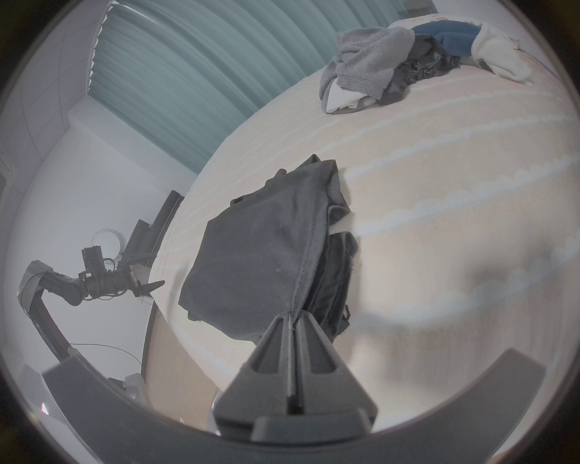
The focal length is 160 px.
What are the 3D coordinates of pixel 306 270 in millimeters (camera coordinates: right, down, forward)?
(12, 29, 116)

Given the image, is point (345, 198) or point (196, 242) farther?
point (196, 242)

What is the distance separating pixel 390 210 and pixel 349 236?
47 millimetres

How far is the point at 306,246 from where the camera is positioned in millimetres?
130

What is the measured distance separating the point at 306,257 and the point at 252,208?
0.135 meters

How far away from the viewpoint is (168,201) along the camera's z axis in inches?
78.32

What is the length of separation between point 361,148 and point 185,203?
1.034 m

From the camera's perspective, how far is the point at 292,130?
0.347m

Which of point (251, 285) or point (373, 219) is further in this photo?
point (251, 285)

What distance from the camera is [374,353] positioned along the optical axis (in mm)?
83

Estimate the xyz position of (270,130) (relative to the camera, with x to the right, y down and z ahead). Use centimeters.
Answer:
(-6.6, -34.9, 47.7)

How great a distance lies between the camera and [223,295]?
0.579 feet

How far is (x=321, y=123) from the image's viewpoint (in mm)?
278

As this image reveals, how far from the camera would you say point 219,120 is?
1.453 m

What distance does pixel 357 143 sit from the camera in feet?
0.616

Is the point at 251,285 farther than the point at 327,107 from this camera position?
No

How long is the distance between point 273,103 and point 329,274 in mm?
1127

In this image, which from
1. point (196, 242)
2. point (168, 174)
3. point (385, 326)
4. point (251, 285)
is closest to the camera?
point (385, 326)

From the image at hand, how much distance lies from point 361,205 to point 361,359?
13.3 cm

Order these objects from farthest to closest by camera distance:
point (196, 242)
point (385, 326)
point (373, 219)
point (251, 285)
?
1. point (196, 242)
2. point (251, 285)
3. point (373, 219)
4. point (385, 326)

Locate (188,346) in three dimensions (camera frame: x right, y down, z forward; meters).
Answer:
(-0.185, 0.208, 0.216)

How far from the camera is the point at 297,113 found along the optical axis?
16.01 inches

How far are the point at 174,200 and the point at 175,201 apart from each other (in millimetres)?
27
